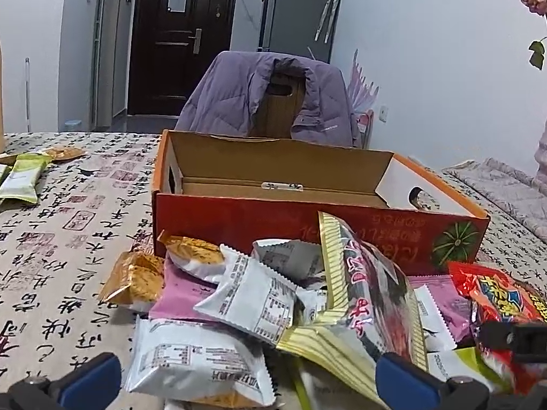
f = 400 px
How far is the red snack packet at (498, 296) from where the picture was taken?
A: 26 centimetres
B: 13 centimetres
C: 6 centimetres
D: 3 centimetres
A

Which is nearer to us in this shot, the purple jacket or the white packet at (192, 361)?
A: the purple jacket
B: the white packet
B

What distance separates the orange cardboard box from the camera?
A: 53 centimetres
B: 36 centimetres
A

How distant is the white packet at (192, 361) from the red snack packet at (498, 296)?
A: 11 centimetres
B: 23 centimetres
B

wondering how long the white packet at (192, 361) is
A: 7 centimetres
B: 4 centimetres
A

